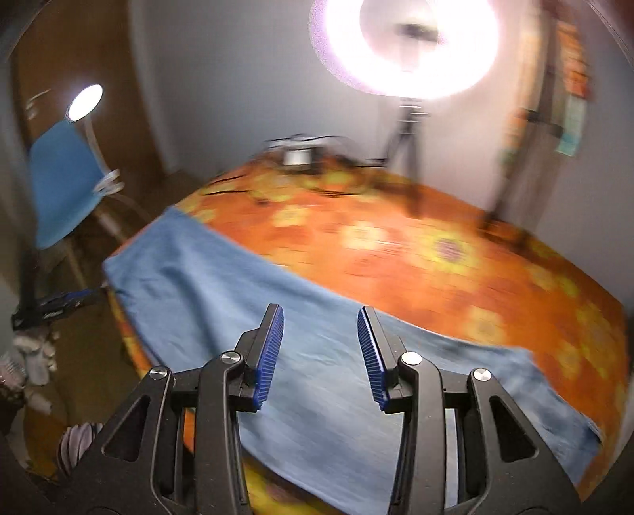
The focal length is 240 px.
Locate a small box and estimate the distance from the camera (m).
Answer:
(301, 155), 0.591 m

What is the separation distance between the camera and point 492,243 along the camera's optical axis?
392mm

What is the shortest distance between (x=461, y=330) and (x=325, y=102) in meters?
0.574

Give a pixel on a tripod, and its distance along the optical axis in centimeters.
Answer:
[408, 52], 30.2 centimeters

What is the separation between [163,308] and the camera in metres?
0.316

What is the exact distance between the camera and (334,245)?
409 millimetres

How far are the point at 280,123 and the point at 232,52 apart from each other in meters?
0.311

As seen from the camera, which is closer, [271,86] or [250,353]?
[250,353]

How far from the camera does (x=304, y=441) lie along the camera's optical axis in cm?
19.5

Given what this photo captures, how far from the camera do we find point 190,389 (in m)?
0.062

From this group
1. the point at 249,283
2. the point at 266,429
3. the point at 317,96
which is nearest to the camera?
the point at 266,429

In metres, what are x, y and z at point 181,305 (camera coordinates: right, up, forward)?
(-0.209, -0.083, 0.321)

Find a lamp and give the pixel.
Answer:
[85, 101]

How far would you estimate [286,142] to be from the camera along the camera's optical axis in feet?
1.968

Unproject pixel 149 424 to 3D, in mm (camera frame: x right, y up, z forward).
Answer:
(-46, -47, 41)

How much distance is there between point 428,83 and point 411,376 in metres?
0.497

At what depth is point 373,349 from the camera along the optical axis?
8.4cm

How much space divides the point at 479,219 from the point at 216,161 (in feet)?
3.397

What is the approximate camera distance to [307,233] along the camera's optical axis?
0.433m

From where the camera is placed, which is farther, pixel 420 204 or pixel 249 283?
pixel 420 204

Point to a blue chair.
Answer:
(63,182)
